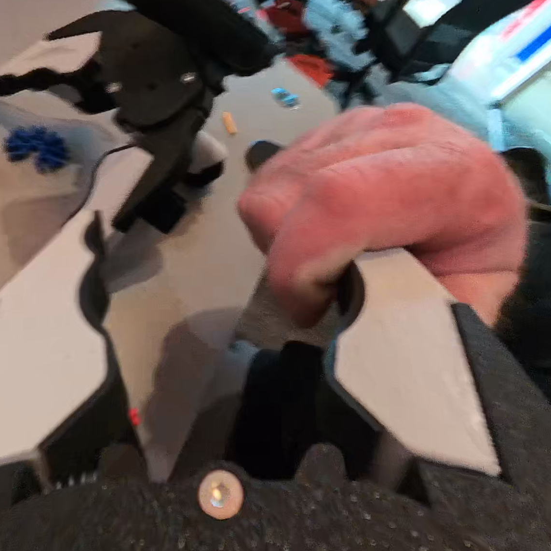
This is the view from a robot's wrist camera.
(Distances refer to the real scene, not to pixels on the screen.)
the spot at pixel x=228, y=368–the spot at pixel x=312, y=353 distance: 13 centimeters
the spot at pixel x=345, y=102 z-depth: 207 centimeters
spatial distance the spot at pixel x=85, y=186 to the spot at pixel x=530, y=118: 449 centimeters
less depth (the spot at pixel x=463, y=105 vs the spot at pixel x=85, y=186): the spot at pixel x=85, y=186
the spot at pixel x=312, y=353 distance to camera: 38 centimeters
